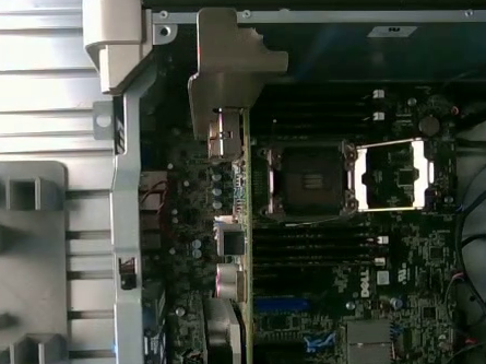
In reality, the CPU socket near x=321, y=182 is 7 cm wide.
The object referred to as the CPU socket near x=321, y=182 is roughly 14 cm long.
